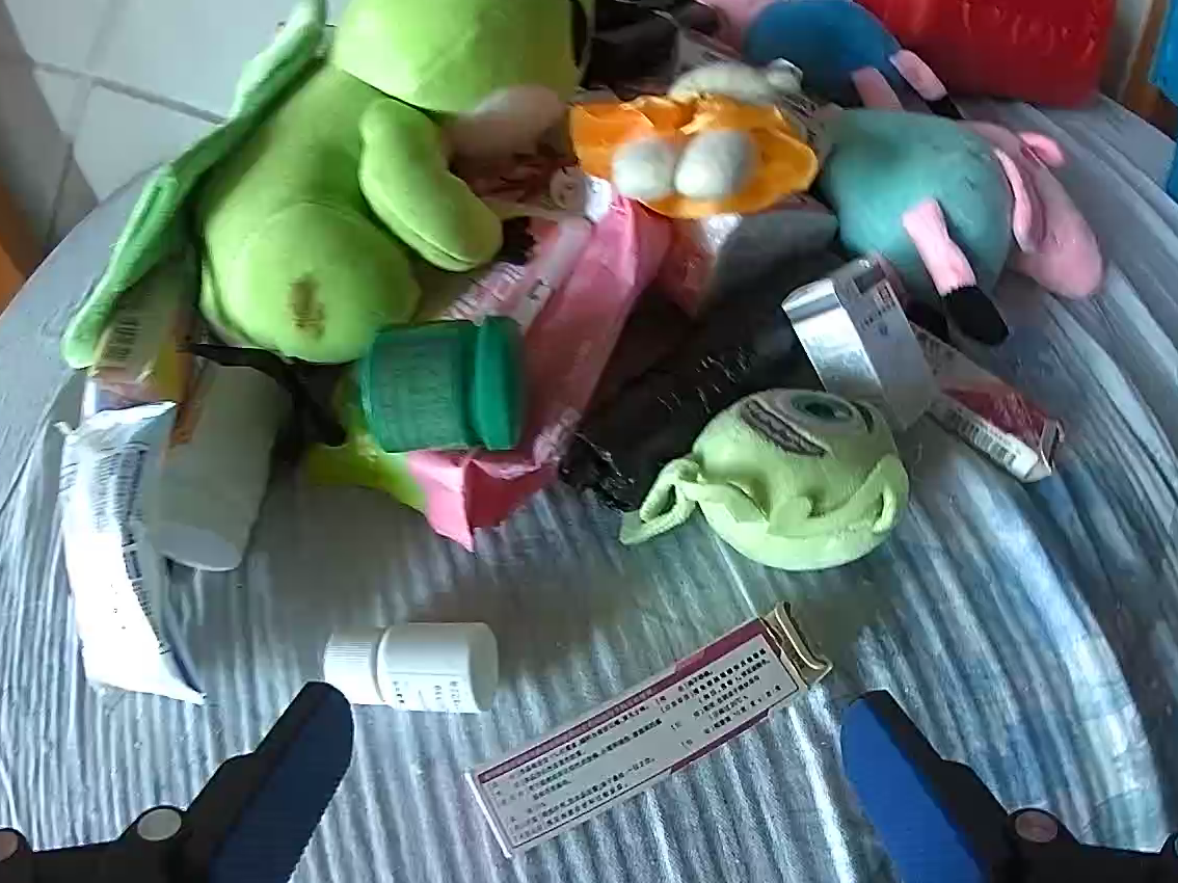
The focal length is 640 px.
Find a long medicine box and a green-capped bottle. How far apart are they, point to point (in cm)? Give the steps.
Long medicine box: pixel (653, 736), depth ≈ 18.8 cm
Green-capped bottle: pixel (448, 389), depth ≈ 17.1 cm
Offset across the image ≈ 11.8 cm
Depth offset = 18.8 − 17.1 = 1.7 cm
Distance = √(offset across the image² + depth offset²) = √(11.8² + 1.7²) = 11.9 cm
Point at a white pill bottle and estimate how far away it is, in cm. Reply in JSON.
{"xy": [423, 667], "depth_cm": 17.8}
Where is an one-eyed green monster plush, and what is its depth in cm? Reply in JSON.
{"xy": [782, 477], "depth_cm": 17.1}
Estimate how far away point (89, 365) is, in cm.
19.7
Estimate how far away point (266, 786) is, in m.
0.078
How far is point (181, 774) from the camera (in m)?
0.185
